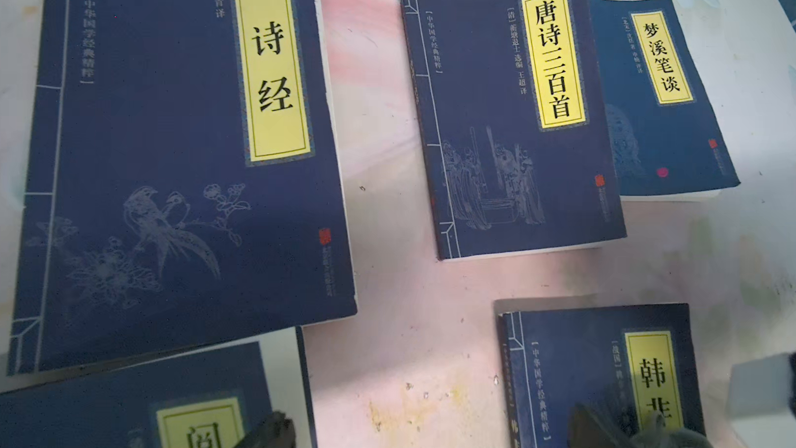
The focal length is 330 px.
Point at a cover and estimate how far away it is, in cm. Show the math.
Location: (501, 47)
Endpoints: (421, 130), (602, 100)
Size in the image = √((602 - 421)² + (130 - 100)²) = 183 px
Real size ≈ 12.4 cm
Depth = focal length · real size / size in the image = 330 · 12.4 / 183 = 22.4 cm
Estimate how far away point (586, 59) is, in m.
0.221
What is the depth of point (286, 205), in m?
0.158
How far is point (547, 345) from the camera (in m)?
0.188
